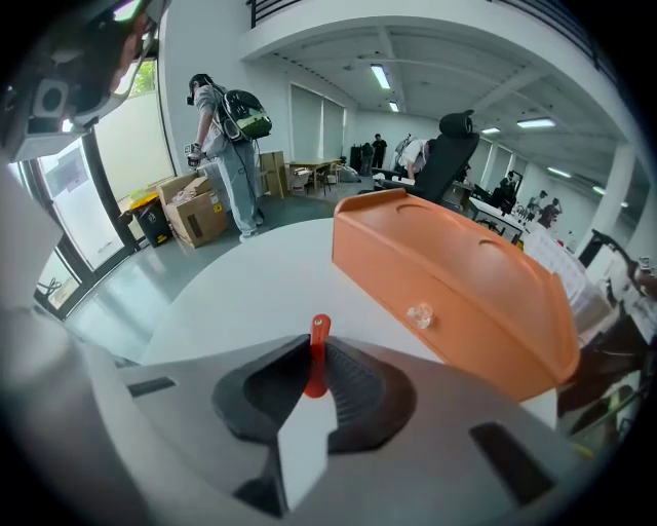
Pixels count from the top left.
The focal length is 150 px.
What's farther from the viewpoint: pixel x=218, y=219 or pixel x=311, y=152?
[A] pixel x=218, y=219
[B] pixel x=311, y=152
B
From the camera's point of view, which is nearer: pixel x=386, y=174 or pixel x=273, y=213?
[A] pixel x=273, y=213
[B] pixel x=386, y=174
B
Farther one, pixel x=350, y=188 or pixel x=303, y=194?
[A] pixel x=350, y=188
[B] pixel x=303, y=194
A
